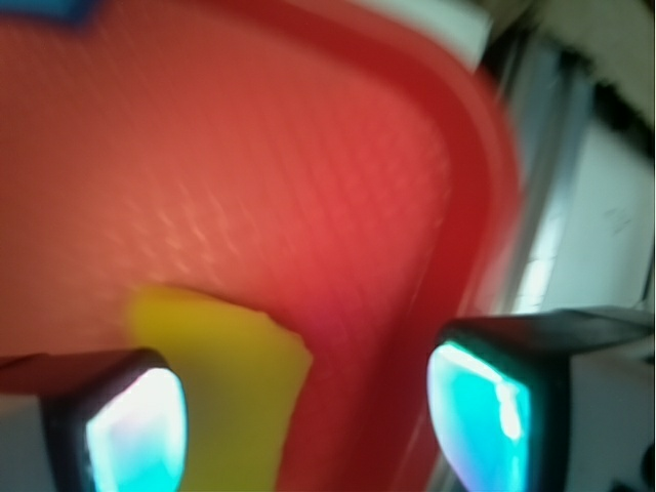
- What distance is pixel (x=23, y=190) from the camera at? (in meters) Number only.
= 0.106
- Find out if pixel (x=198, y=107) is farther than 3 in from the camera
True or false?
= true
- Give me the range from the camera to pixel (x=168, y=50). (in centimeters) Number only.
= 11.7
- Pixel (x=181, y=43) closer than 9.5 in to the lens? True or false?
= true
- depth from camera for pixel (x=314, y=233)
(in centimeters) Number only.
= 12.0
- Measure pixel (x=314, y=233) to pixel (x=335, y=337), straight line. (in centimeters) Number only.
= 3.7
